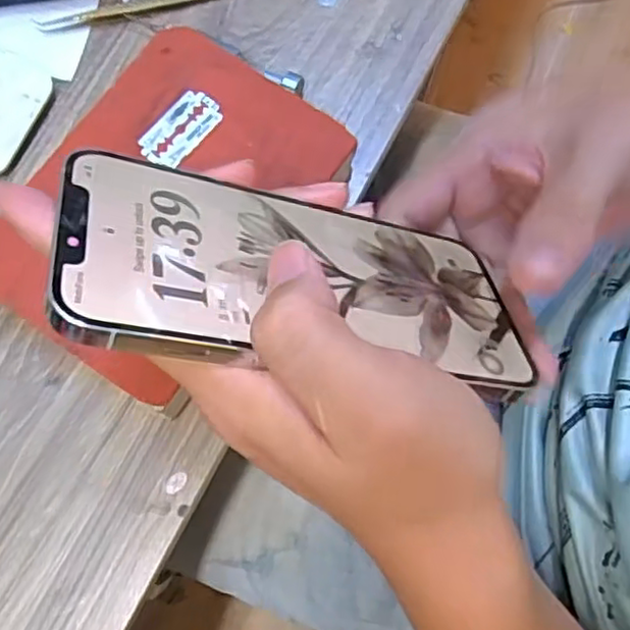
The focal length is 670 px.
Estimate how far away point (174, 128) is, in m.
0.32
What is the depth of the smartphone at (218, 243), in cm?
21.8
